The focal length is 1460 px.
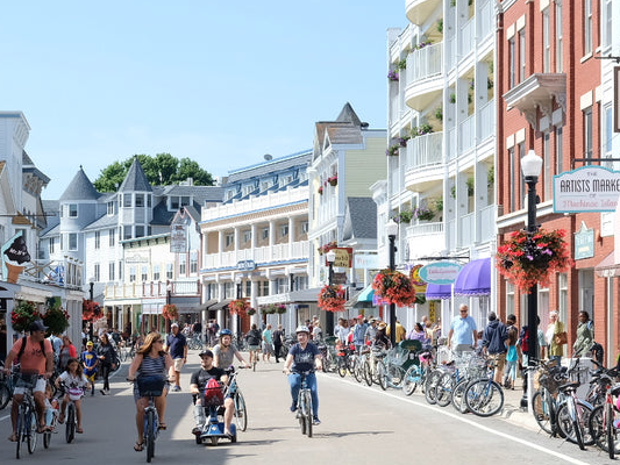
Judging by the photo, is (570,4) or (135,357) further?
(570,4)

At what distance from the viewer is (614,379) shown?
1947 centimetres

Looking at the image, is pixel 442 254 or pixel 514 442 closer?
pixel 514 442

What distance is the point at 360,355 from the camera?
4433 centimetres

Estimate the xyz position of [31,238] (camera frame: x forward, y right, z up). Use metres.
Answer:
(71.33, -13.64, -0.30)

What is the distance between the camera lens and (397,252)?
211 feet

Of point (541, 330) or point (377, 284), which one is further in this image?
point (377, 284)

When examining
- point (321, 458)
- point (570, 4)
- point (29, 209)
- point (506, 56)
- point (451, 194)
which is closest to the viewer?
point (321, 458)

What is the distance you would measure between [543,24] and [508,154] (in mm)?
4767

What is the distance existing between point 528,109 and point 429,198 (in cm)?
1731

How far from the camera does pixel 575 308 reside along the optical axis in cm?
3633

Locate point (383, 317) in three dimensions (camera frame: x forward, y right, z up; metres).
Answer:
(72.90, 3.64, -4.26)

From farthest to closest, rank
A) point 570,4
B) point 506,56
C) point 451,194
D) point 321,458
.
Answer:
point 451,194
point 506,56
point 570,4
point 321,458

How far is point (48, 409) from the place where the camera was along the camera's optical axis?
20.4 meters

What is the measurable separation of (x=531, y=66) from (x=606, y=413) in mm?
21951

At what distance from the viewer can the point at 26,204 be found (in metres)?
69.8

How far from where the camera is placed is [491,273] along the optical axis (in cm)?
4358

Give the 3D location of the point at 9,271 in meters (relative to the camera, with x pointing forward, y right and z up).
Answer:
(56.00, -11.58, -1.49)

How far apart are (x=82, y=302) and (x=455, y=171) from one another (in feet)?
83.8

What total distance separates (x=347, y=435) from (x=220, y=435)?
2593 millimetres

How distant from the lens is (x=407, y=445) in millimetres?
20606

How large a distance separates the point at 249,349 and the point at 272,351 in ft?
37.4

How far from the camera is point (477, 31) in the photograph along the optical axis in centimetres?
4743
